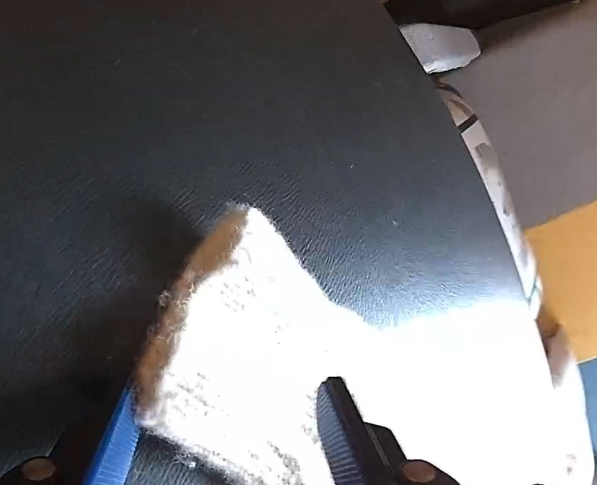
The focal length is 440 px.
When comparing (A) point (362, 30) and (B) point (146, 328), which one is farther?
(A) point (362, 30)

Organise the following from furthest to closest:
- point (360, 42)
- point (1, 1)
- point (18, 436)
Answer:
point (360, 42)
point (1, 1)
point (18, 436)

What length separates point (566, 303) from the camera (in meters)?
0.930

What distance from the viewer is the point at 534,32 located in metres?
0.799

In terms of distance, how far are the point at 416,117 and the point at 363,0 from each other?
14.2cm

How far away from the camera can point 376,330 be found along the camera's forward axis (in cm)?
22.8

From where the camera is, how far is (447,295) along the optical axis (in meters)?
0.305

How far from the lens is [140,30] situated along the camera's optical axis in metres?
0.179

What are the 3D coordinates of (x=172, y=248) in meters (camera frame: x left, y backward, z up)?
(0.046, -0.156, -0.002)

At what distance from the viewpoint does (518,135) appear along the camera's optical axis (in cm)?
87.6

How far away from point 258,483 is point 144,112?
6.01 inches

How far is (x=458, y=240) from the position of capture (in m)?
0.351

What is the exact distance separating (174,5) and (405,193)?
0.637 feet

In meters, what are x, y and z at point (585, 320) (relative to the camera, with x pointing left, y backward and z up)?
(-0.729, -0.916, -0.176)

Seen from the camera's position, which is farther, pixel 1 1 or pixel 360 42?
pixel 360 42

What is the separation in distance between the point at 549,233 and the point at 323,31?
32.96 inches

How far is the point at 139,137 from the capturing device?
160 millimetres

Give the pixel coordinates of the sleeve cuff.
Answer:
(229,340)
